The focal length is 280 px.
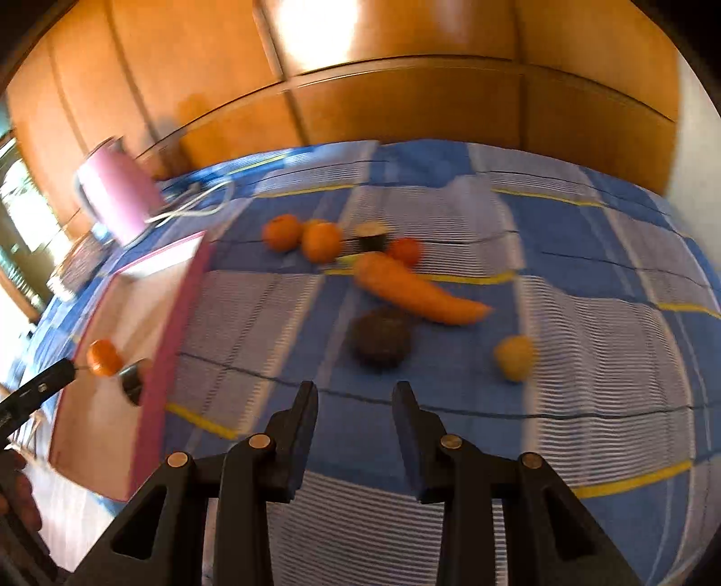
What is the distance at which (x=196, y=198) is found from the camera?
1.511 feet

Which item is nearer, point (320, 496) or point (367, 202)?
point (320, 496)

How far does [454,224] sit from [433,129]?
0.25 metres

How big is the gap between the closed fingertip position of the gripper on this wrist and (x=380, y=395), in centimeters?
3.6

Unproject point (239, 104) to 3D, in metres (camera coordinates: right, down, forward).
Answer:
(-0.219, -0.398, 0.380)

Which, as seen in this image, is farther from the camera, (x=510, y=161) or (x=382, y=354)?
(x=510, y=161)

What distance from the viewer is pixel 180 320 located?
0.22 m

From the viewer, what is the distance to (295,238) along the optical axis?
0.857 ft

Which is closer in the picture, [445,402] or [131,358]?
[445,402]

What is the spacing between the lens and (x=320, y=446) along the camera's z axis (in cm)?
14.6

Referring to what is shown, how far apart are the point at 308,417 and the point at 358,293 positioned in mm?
137

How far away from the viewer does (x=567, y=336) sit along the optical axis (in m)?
0.15

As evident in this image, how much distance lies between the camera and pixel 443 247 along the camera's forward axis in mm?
233

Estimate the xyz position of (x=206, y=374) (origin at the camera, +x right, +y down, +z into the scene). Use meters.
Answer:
(-0.118, 0.047, 0.192)

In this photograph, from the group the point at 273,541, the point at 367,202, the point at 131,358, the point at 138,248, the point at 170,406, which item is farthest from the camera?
the point at 138,248

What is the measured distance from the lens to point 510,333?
166 millimetres

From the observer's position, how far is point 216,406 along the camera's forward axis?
0.565 ft

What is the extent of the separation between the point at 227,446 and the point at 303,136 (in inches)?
19.79

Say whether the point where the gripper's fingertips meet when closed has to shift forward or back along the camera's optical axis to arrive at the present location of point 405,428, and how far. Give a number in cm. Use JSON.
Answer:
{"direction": "back", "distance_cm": 3.7}

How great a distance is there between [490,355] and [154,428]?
0.799 ft

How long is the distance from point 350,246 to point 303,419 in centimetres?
19.8

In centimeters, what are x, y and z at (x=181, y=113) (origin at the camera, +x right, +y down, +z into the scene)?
(-37.4, -43.3, 38.9)

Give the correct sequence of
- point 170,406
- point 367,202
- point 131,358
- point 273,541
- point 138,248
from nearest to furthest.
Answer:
point 273,541
point 170,406
point 131,358
point 367,202
point 138,248

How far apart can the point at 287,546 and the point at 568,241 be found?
33.4 cm

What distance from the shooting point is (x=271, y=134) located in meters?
0.43

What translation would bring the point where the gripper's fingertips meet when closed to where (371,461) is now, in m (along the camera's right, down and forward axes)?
(0.007, 0.044, 0.006)

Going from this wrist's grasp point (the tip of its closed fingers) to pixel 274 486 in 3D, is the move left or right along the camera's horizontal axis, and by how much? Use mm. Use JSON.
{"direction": "left", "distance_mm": 22}
